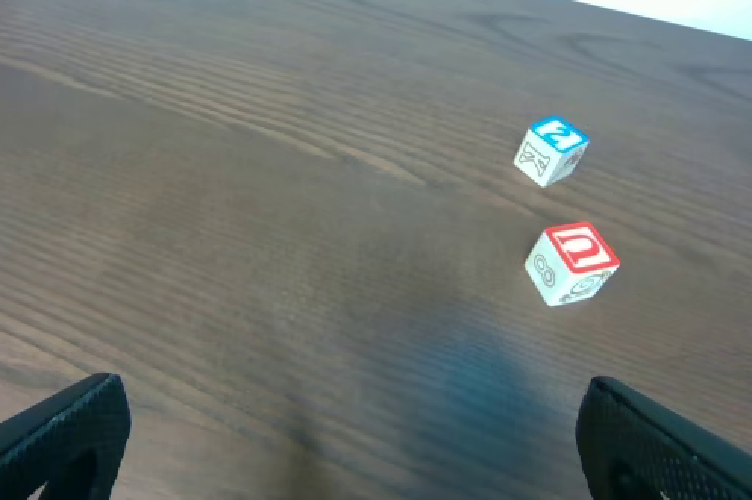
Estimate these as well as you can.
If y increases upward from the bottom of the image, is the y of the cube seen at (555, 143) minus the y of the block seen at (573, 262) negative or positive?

positive

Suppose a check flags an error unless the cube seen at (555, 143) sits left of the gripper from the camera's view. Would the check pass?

no

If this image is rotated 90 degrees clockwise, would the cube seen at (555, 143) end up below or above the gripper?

below

